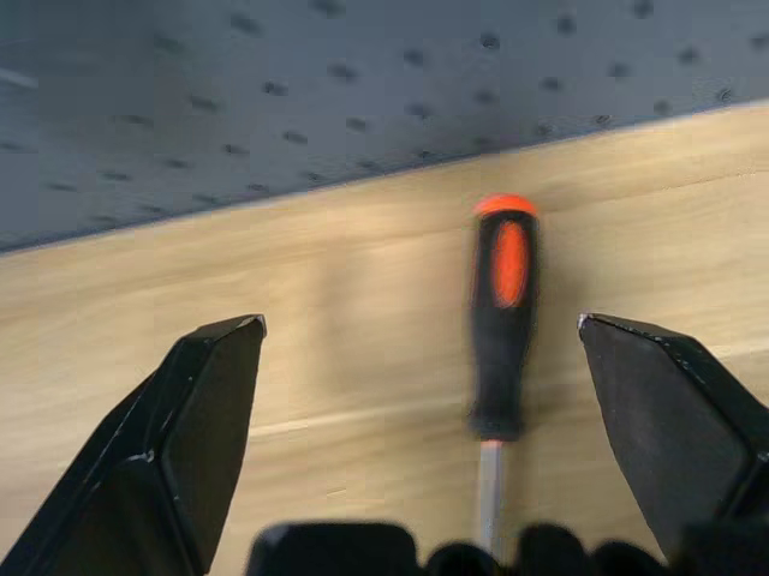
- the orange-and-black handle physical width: 2.1 cm.
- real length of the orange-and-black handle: 8.5 cm.
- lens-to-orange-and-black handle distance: 16.0 cm.
